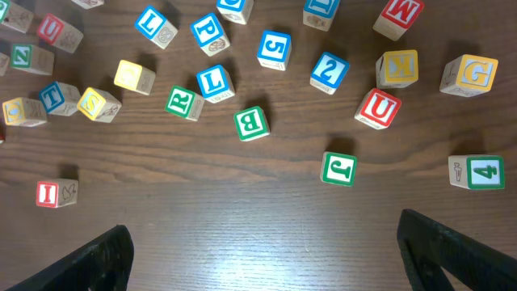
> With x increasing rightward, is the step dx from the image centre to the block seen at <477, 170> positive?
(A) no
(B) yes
(B) yes
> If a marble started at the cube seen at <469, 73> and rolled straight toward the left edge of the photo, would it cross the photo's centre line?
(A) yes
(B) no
(A) yes
